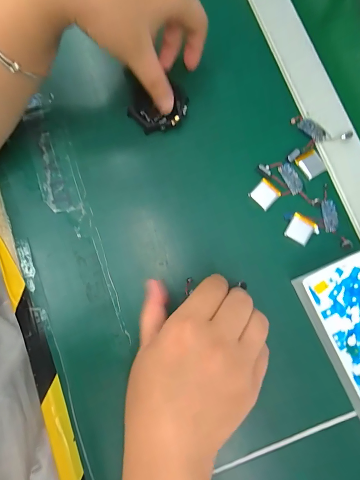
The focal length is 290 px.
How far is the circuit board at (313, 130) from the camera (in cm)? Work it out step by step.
Edge pixels: (300, 120), (326, 140)
True span ≈ 3.1 cm
Apparent span = √((326 - 300)² + (140 - 120)²) = 33 px
Distance = focal length × true span / apparent span = 290 × 3.1 / 33 = 27.2 cm
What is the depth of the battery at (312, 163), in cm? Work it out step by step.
Edge pixels: (302, 154), (316, 176)
True span ≈ 2.5 cm
Apparent span = √((316 - 302)² + (176 - 154)²) = 26 px
Distance = focal length × true span / apparent span = 290 × 2.5 / 26 = 27.9 cm
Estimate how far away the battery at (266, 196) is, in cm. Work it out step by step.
Edge pixels: (255, 186), (273, 203)
True span ≈ 2.2 cm
Apparent span = √((273 - 255)² + (203 - 186)²) = 25 px
Distance = focal length × true span / apparent span = 290 × 2.2 / 25 = 25.5 cm
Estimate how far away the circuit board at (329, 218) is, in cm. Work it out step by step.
Edge pixels: (326, 199), (333, 233)
True span ≈ 3.1 cm
Apparent span = √((333 - 326)² + (233 - 199)²) = 35 px
Distance = focal length × true span / apparent span = 290 × 3.1 / 35 = 25.7 cm
